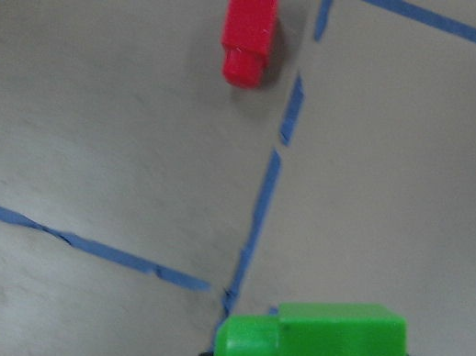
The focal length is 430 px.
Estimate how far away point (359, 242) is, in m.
0.32
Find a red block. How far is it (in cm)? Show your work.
Pixel: (249, 25)
Edge pixels: (223, 36), (271, 46)
Apparent span = √((271 - 223)² + (46 - 36)²) = 49 px
True span ≈ 3.2 cm
Distance from the camera = focal length × true span / apparent span = 430 × 3.2 / 49 = 28.1 cm
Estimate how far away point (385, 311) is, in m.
0.12
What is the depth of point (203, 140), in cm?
31.5
